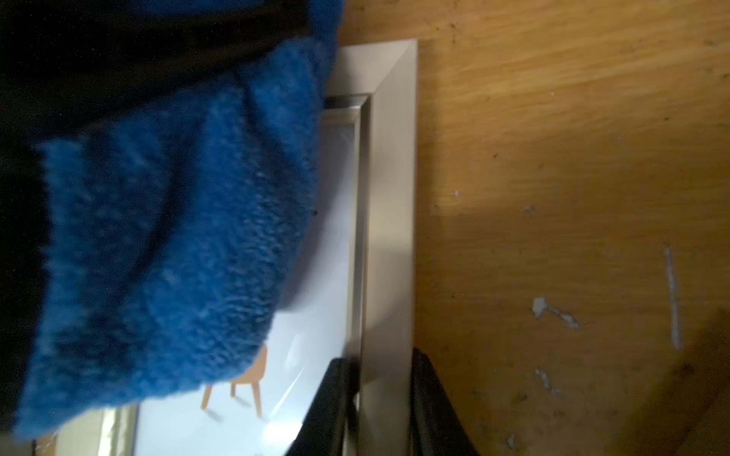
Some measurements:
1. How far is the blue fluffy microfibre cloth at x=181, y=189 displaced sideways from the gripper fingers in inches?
1.9 in to the left
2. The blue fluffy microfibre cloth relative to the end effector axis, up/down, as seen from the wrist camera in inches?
2.6 in up
